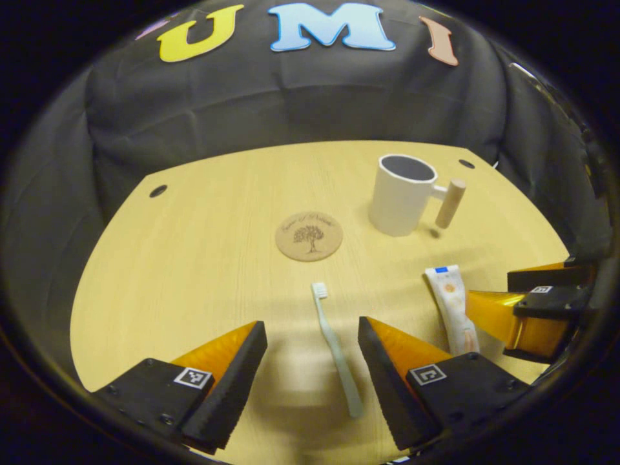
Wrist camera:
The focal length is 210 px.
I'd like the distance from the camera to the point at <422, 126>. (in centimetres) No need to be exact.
Roughly 54 cm
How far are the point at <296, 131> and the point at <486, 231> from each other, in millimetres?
Roughly 644 mm
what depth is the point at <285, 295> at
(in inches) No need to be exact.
Roughly 9 in
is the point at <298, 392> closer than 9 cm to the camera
No
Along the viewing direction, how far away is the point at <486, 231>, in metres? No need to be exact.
Roughly 0.29 m
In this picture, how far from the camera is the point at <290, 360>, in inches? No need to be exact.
Roughly 7 in
